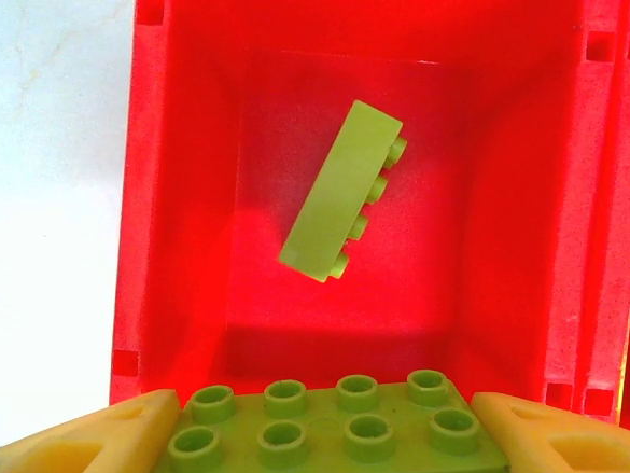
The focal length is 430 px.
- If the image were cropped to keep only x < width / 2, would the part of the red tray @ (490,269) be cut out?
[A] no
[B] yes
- B
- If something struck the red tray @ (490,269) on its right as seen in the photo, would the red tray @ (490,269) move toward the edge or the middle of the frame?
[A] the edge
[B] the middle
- B
